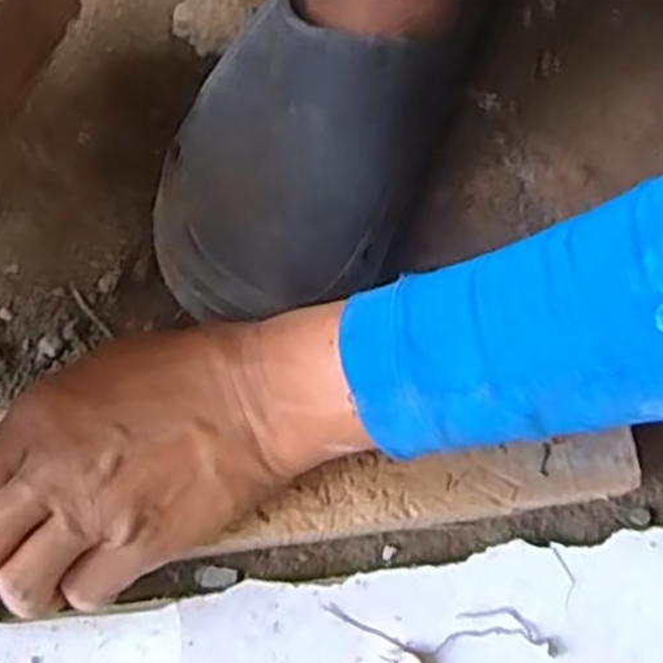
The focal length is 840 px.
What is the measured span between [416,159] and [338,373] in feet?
0.561

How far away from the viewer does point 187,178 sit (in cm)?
39.5

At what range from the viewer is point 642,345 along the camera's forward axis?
0.231 meters

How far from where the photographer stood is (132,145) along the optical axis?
43.8 centimetres

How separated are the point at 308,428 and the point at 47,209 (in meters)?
0.203

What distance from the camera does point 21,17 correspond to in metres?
0.366

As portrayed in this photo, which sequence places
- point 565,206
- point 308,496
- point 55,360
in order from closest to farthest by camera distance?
1. point 308,496
2. point 55,360
3. point 565,206

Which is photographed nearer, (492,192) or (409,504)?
(409,504)

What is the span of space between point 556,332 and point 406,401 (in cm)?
5.5

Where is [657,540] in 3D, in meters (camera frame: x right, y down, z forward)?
(0.141, 0.091, 0.368)

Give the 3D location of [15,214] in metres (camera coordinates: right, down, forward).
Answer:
(-0.158, -0.058, 0.417)

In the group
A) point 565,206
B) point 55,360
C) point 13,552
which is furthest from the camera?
point 565,206

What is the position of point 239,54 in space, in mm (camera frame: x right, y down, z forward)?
(-45, -137, 416)

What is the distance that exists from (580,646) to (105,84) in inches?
14.10

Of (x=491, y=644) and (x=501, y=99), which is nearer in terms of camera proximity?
(x=491, y=644)

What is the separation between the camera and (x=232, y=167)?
0.388 metres

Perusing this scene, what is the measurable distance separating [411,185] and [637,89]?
0.546 feet

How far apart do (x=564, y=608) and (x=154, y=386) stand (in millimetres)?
196

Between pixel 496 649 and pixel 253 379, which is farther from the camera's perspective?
pixel 496 649

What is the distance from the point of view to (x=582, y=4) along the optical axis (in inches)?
20.11

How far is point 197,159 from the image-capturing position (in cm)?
39.8

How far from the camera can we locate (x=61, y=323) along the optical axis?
15.81 inches

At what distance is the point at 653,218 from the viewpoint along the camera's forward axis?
9.19 inches
